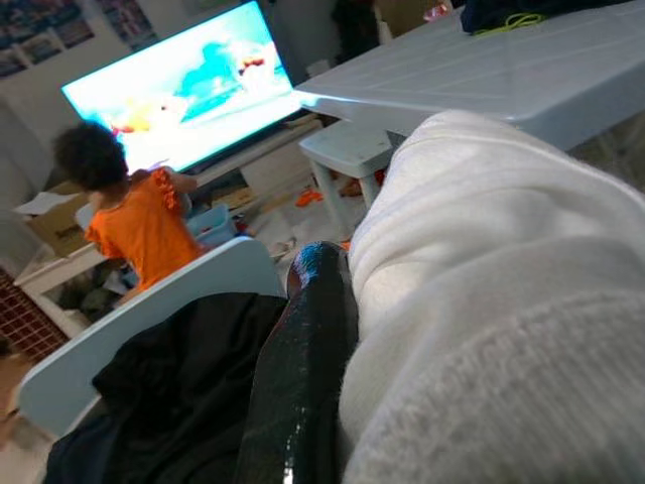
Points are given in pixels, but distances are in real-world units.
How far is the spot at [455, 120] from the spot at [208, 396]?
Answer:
37 centimeters
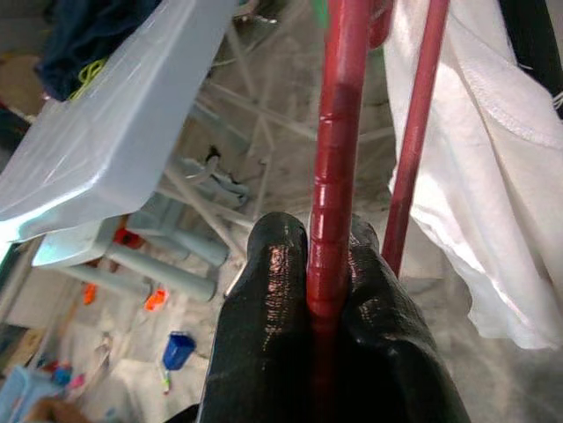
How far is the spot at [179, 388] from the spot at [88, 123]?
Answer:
100 centimeters
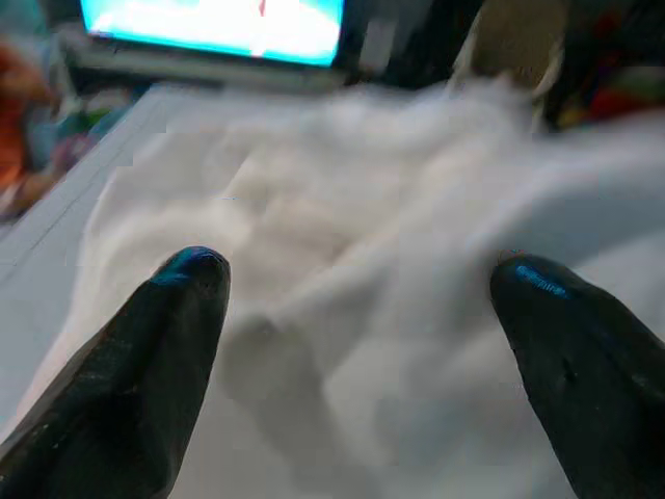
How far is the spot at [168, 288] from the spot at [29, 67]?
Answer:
112 centimeters
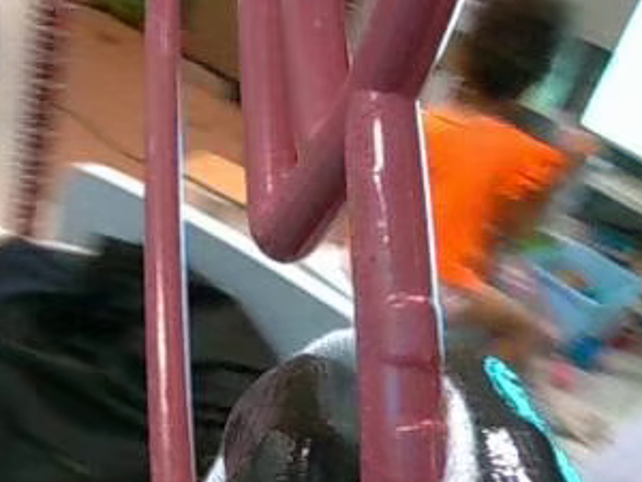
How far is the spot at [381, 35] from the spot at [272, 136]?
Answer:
3 centimeters
